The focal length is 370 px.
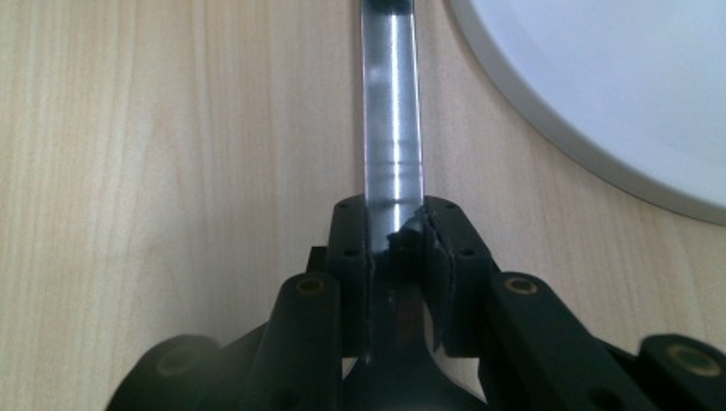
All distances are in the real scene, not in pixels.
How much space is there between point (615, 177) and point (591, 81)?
0.097ft

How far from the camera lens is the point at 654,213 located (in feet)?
0.373

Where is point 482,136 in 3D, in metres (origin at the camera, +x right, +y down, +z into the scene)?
(0.038, -0.022, 0.119)

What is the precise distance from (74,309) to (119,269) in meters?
0.017

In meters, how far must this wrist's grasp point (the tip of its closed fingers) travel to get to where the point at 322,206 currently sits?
0.022

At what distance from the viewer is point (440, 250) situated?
2.95 inches

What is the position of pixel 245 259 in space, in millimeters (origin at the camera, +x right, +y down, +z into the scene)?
(-36, 17, 113)

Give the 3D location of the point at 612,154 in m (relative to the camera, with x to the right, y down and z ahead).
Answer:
(0.072, -0.014, 0.106)

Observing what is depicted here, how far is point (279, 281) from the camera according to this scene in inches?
4.41

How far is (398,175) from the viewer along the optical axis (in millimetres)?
90

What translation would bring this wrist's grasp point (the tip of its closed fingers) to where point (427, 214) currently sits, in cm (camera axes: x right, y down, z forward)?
(0.6, -0.4, -2.6)

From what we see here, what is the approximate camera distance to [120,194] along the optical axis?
4.61 inches

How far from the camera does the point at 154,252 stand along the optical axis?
114mm

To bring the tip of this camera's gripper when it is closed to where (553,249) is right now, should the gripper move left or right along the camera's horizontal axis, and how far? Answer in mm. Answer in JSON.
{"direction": "right", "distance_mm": 49}

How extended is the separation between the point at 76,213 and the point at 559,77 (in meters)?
0.154

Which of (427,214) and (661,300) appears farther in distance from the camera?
(661,300)

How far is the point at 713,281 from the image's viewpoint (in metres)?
0.110

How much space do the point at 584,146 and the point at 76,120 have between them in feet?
0.527

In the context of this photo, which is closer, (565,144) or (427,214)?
(427,214)

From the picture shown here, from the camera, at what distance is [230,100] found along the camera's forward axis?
12.2 cm

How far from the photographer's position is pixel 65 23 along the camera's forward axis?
0.128 metres

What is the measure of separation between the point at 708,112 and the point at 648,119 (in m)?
0.017

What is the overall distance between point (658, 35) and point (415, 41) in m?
0.074

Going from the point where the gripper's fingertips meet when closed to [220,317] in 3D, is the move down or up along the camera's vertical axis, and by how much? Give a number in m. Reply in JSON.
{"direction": "down", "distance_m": 0.027}
